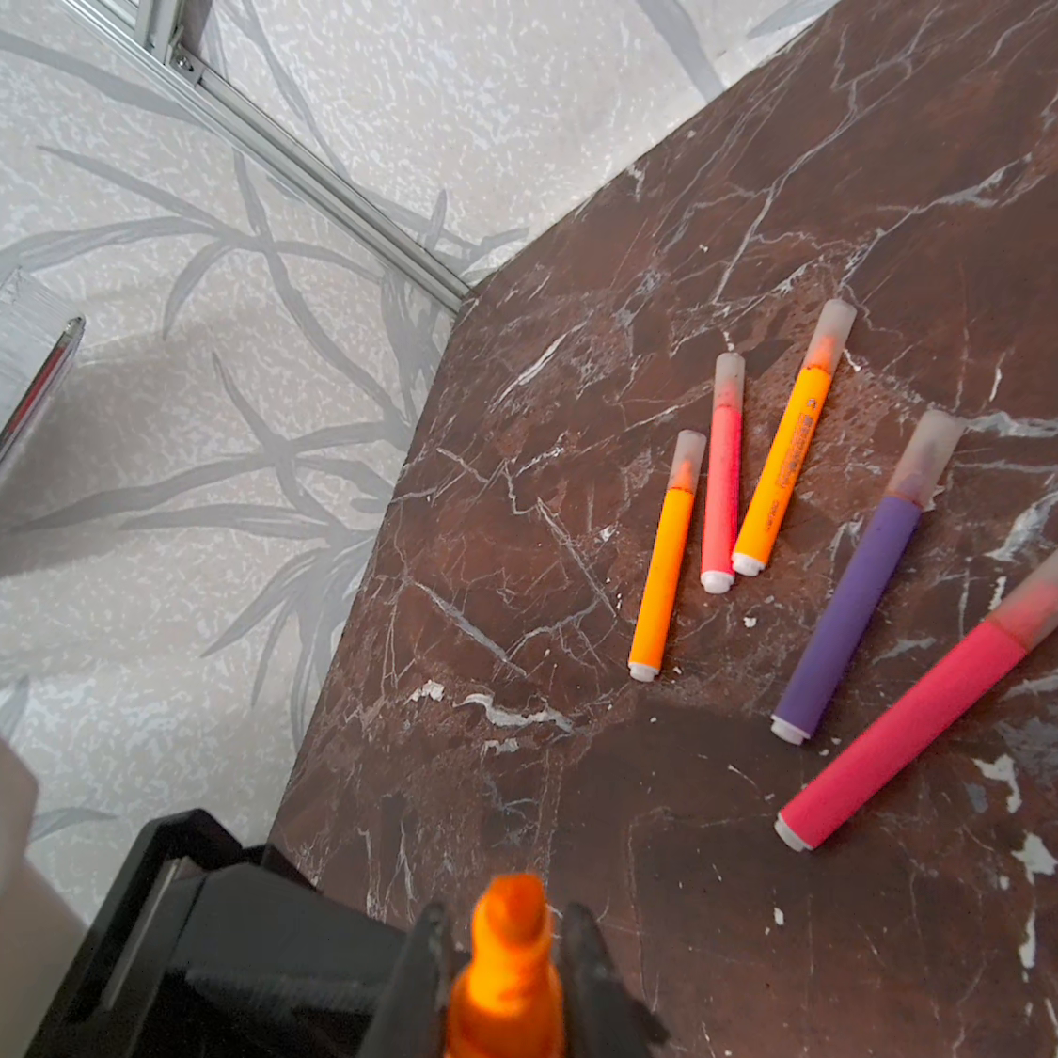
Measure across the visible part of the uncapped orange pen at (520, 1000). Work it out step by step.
Real size ≈ 1.2 cm
Opposite edges: (449, 1000), (563, 1000)
Size in the image = 563 - 449 = 114 px
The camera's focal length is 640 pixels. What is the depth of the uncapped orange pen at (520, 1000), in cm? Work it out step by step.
Depth = focal length × real size / size in the image = 640 × 1.2 / 114 = 6.7 cm
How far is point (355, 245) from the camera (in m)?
0.78
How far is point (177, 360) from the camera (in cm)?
66.3
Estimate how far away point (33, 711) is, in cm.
58.0
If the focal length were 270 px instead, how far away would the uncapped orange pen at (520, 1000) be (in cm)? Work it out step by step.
Depth = focal length × real size / size in the image = 270 × 1.2 / 114 = 2.8 cm
